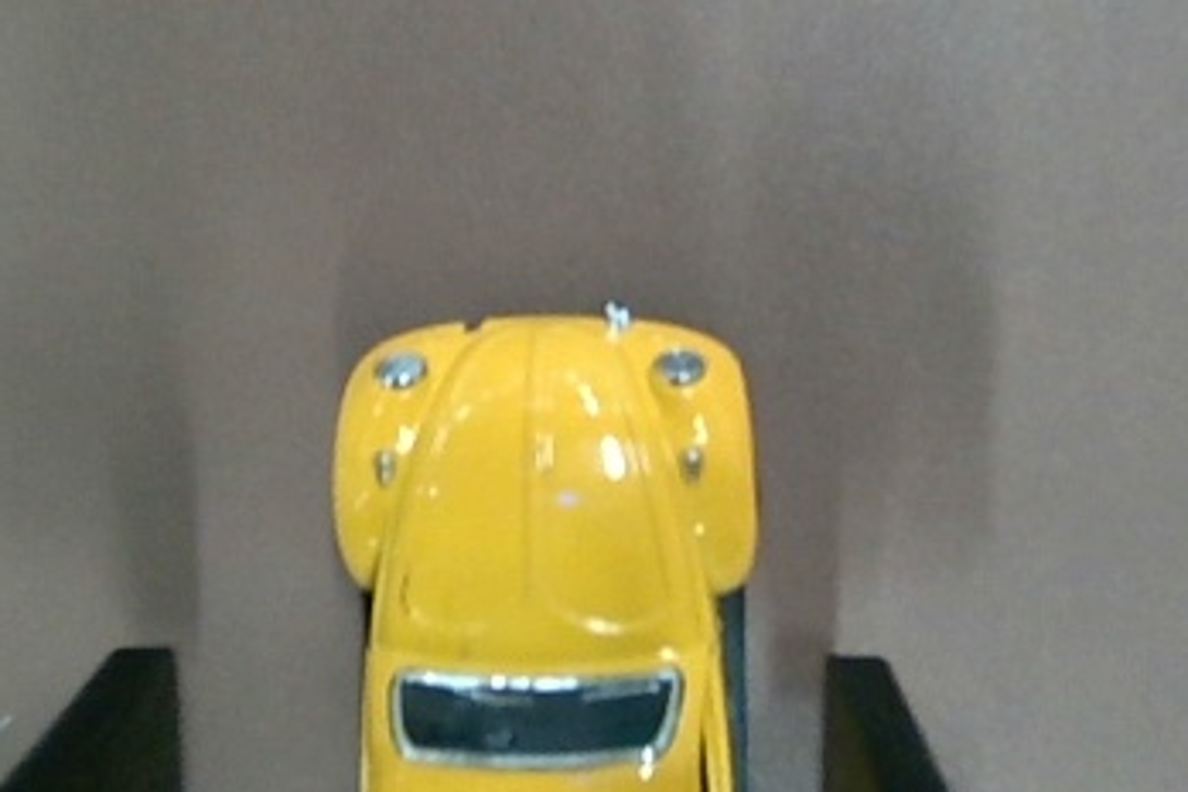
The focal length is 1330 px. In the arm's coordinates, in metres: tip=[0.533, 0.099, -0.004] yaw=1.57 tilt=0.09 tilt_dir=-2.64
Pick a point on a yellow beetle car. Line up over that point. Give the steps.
Yellow beetle car: at (541, 657)
Spot straight below the gripper: (512, 701)
Error right in the image ~ 0.007 m
Error up in the image ~ 0.018 m
Image right, in the arm's axes = (cos(yaw), sin(yaw)) = (cos(1.57), sin(1.57)) = (0.001, 1.000)
Image up, in the arm's axes = (-sin(yaw), cos(yaw)) = (-1.000, 0.001)
Move = error right * image right + error up * image up = 0.007 * (0.001, 1.000) + 0.018 * (-1.000, 0.001) = (-0.018, 0.007) m
Goal = tip + move = (0.533, 0.099) + (-0.018, 0.007) = (0.515, 0.106) m
Distance to move = sqrt((-0.018)**2 + 0.007**2) = 0.019 m
Already lined up (within 0.02 m)? 0.019 < 0.02, so yes
